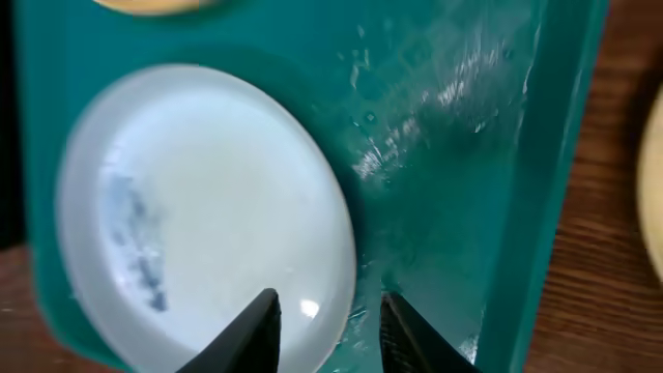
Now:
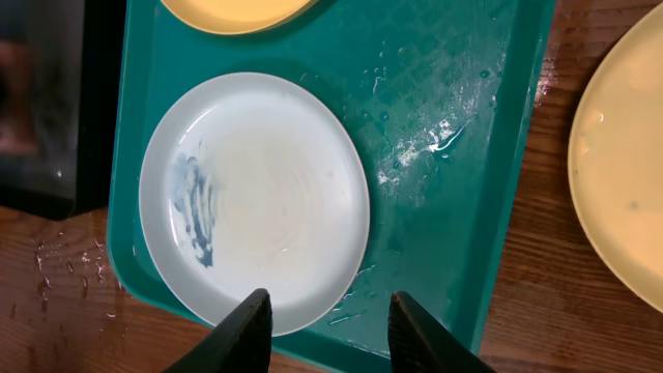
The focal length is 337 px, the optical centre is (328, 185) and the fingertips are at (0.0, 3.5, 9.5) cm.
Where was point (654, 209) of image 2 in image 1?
out of view
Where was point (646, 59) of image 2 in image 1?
out of view
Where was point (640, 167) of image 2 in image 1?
out of view
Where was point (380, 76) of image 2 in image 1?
[361, 62]
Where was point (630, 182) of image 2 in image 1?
out of view
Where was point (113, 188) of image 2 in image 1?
[35, 221]
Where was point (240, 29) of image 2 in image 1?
[164, 7]
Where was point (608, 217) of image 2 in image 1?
out of view
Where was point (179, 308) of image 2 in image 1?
[123, 362]
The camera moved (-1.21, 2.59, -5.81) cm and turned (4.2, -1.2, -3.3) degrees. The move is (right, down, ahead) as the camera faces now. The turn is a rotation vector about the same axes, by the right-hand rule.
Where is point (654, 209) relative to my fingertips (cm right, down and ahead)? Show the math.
In image 1: out of view, so can't triangulate
Depth by eye ~ 17.4 cm
Right of the camera ~ 17.0 cm
Down from the camera ~ 1.3 cm
From the fingertips = (right, down, depth) - fingertips = (17.0, 1.3, 17.4) - (0.0, 3.5, 9.5) = (17.0, -2.2, 7.9) cm
Is that point where the fingertips would close? no
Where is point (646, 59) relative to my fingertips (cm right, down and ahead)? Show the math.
In image 1: out of view, so can't triangulate
Depth by eye ~ 16.8 cm
Right of the camera = (x - centre x) * depth / focal length = (646 - 328) * 16.8 / 337 = 15.9 cm
Down from the camera = (y - centre y) * depth / focal length = (59 - 185) * 16.8 / 337 = -6.3 cm
From the fingertips = (right, down, depth) - fingertips = (15.9, -6.3, 16.8) - (0.0, 3.5, 9.5) = (15.9, -9.8, 7.3) cm
Is that point where the fingertips would close? no
